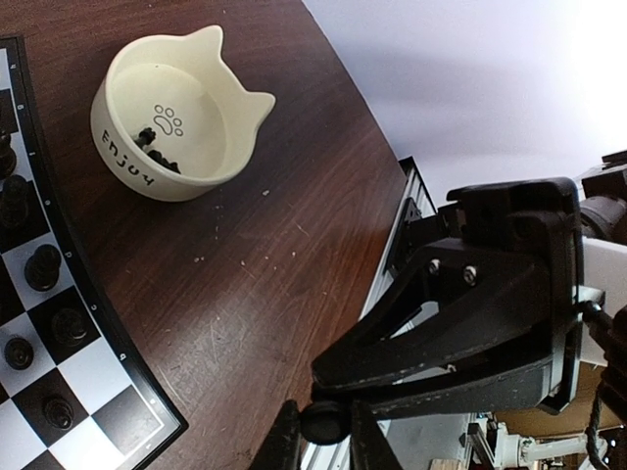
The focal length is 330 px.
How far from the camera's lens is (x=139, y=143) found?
189 millimetres

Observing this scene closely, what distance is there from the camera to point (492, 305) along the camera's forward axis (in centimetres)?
8.8

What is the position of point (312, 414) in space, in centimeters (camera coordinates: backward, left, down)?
(-8.3, 0.3, 4.7)

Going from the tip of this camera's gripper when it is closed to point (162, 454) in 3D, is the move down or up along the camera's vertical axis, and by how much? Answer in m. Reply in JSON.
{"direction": "down", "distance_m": 0.082}

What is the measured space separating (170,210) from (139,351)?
101mm

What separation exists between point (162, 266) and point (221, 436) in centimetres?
12.9

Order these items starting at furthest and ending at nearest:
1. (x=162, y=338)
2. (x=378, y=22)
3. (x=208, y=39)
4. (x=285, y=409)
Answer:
(x=378, y=22) > (x=208, y=39) > (x=162, y=338) > (x=285, y=409)

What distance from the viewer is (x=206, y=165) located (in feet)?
0.79

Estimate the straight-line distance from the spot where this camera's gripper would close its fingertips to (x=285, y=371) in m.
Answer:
0.19

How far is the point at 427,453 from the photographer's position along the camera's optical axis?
17.45 inches

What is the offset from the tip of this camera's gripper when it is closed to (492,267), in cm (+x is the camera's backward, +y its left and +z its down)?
(-0.4, -5.4, -4.5)

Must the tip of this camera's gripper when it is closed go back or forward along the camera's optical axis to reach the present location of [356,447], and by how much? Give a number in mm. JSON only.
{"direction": "back", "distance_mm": 25}

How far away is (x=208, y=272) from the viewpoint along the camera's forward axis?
23.5 centimetres

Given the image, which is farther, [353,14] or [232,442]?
[353,14]

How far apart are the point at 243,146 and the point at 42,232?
0.16m

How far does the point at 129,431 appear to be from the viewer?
0.14m

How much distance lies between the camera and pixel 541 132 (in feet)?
1.74

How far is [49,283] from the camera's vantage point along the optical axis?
126 millimetres

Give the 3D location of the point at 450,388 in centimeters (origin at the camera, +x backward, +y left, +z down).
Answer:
(-9.5, -4.2, 4.7)

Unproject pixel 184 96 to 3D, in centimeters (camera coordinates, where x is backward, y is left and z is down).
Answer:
(-23.5, 11.2, -12.1)

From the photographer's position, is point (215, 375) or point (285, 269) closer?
point (215, 375)

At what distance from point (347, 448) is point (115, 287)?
275mm

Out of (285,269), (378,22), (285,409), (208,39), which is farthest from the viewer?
(378,22)

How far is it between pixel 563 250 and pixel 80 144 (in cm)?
26.1

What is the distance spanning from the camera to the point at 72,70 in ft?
0.54

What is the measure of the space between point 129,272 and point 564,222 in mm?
227

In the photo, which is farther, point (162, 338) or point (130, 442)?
point (162, 338)
